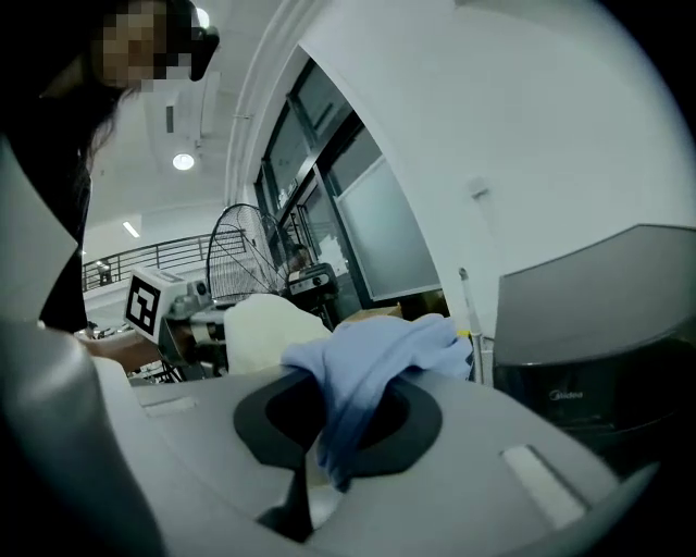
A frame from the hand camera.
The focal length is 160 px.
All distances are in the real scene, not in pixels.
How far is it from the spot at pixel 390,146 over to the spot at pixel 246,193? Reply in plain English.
About 14.4 feet apart.

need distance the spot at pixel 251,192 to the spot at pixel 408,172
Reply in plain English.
The distance is about 14.8 feet.

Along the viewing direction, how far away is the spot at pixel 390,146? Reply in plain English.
Roughly 2.9 feet from the viewpoint.

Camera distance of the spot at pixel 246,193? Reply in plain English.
Roughly 12.5 feet from the viewpoint.

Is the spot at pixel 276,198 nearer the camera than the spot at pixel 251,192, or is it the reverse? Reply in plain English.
Should be the spot at pixel 276,198.

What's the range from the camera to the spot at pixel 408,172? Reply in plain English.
Its depth is about 2.8 feet.

